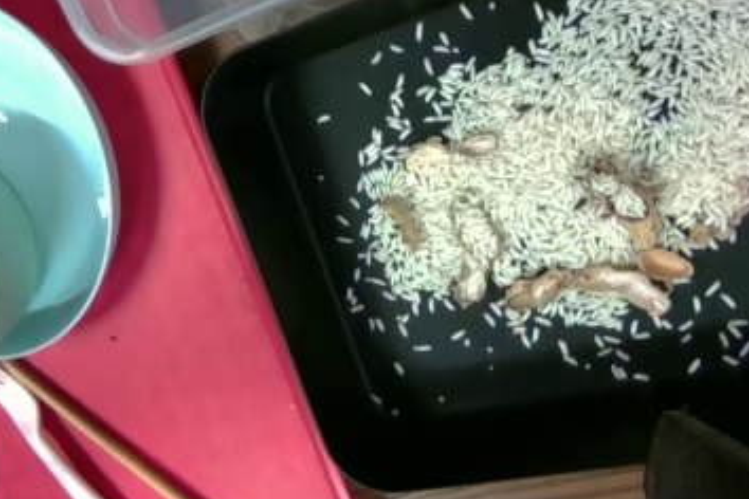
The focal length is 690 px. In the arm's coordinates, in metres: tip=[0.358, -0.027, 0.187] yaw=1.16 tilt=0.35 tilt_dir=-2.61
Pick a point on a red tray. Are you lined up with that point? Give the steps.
Red tray: at (170, 362)
Spot straight below the gripper: (457, 176)
Offset right in the picture ≈ -0.135 m
Offset up in the picture ≈ -0.103 m
Picture right, in the arm's axes = (cos(yaw), sin(yaw)) = (cos(1.16), sin(1.16)) = (0.399, 0.917)
Picture up, in the arm's axes = (-sin(yaw), cos(yaw)) = (-0.917, 0.399)
Move = offset right · picture right + offset up · picture up = -0.135 · (0.399, 0.917) + (-0.103) · (-0.917, 0.399) = (0.041, -0.165) m
Goal = tip + move = (0.358, -0.027) + (0.041, -0.165) = (0.399, -0.192) m
Length of the move = √(0.041² + (-0.165)²) = 0.170 m
Lined up (within 0.02 m)? 0.170 ≥ 0.02, so no
